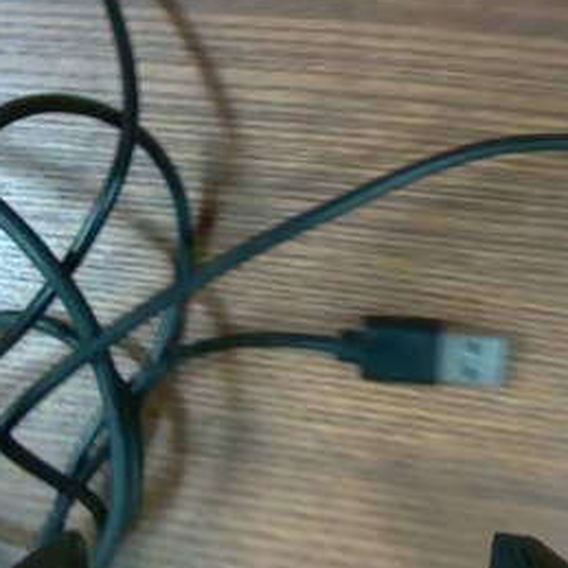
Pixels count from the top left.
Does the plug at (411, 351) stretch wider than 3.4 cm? No.
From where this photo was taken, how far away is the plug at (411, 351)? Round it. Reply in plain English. Around 15 cm.
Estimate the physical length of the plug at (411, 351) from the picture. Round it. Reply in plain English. Probably 3 cm.
